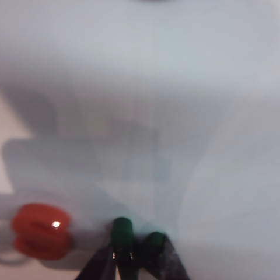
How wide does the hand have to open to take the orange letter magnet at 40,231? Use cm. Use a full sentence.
For the orange letter magnet at 40,231, the width is 2.0 cm.
